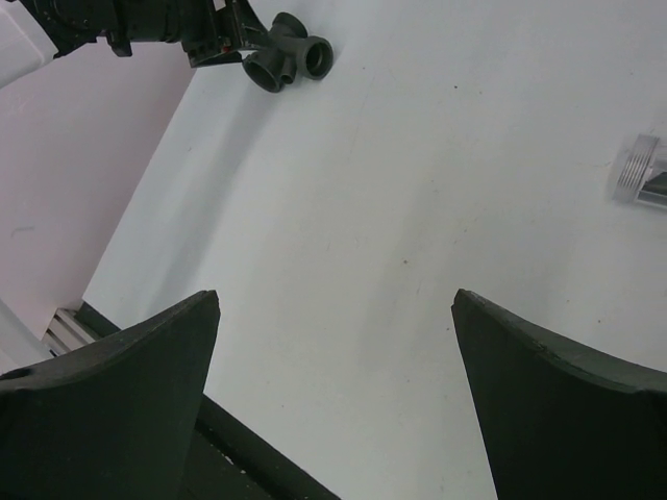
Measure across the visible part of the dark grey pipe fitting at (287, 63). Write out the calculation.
Physical size ≈ 10.3 cm
Endpoints: (268, 91), (308, 36)
Size in the image = √((308 - 268)² + (91 - 36)²) = 68 px
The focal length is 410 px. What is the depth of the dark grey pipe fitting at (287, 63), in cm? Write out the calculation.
Distance = focal length · physical size / size in the image = 410 · 10.3 / 68 = 62.1 cm
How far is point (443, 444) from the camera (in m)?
0.374
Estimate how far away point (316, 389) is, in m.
0.455
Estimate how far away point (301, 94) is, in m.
0.633
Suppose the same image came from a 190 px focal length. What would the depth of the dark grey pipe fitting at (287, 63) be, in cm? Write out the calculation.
Distance = focal length · physical size / size in the image = 190 · 10.3 / 68 = 28.8 cm
